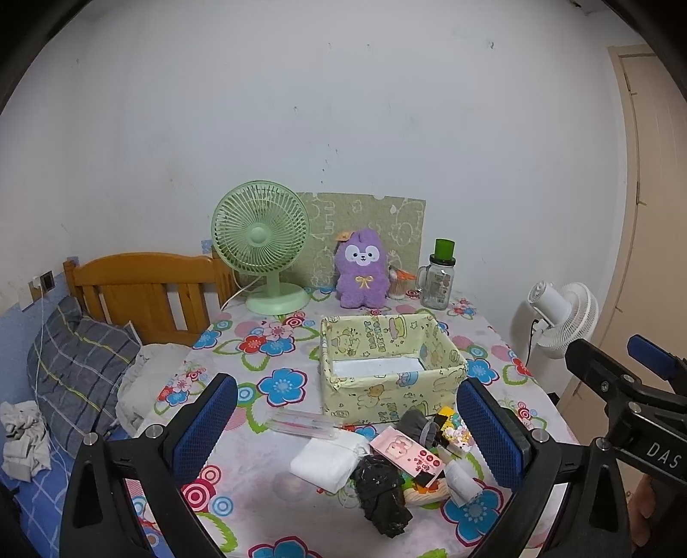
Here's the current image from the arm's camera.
The estimated depth of the spot at 561,275 from the camera is 81.8 centimeters.
The distance from the camera to the spot at 540,177 is 66.4 centimeters.
Comparing the spot at 416,100 and the spot at 504,304, the more distant object is the spot at 504,304.
The spot at 221,237 sits 52.1 centimeters from the camera.
Between the spot at 550,205 and the spot at 262,399, the one more in the foreground is the spot at 262,399.
The estimated distance from the spot at 550,205 to the spot at 561,275 is 30.2 centimeters.
The estimated distance from the spot at 221,237 to the spot at 540,177 is 100.9 centimeters.
The distance separating the spot at 416,100 and the spot at 262,399 is roughly 83.0 centimeters.
